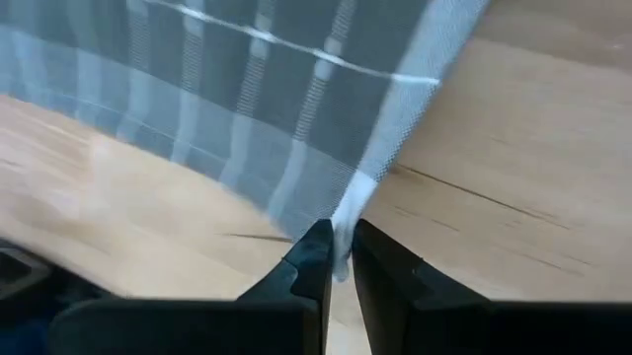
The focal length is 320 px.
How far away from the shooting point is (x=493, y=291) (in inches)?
5.19

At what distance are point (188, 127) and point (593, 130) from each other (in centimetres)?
16.3

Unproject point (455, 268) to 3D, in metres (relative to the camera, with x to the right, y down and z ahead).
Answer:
(0.059, 0.038, 0.134)

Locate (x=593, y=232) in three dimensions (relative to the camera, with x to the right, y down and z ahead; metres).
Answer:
(0.104, 0.020, 0.118)

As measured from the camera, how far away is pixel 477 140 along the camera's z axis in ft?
0.398

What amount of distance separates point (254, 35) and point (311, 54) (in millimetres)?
26

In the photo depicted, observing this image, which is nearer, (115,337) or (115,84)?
(115,337)

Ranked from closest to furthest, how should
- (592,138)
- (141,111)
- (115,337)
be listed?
(115,337) → (592,138) → (141,111)

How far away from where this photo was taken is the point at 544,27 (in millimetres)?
109

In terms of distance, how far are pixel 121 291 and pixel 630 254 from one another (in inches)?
9.73

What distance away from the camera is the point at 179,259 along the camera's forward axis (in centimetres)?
17.4

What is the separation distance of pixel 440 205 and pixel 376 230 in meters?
0.051

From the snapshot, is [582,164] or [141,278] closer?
[582,164]

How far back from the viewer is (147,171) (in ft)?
0.545

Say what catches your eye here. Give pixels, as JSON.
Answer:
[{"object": "cloth", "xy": [340, 250]}]

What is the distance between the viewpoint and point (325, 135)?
0.134 m

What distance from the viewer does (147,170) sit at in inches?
6.54

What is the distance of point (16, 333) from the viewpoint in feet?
0.606
